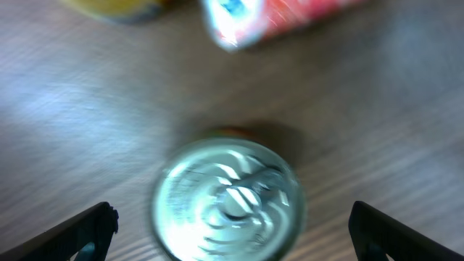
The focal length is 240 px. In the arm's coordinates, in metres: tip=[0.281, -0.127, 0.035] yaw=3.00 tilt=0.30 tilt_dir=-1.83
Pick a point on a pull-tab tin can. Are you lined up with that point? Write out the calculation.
Pull-tab tin can: at (228, 202)
Spot straight below the gripper: (228, 193)
Offset right in the image ≈ 0.000 m
Offset up in the image ≈ -0.004 m
Image right, in the arm's axes = (cos(yaw), sin(yaw)) = (cos(3.00), sin(3.00)) = (-0.990, 0.141)
Image up, in the arm's axes = (-sin(yaw), cos(yaw)) = (-0.141, -0.990)
Move = offset right * image right + offset up * image up = 0.000 * (-0.990, 0.141) + (-0.004) * (-0.141, -0.990) = (0.001, 0.004) m
New position = tip + move = (0.281, -0.127) + (0.001, 0.004) = (0.282, -0.123) m
Distance to move = sqrt(0.001^2 + 0.004^2) = 0.004 m
Lined up (within 0.02 m)? 0.004 < 0.02, so yes
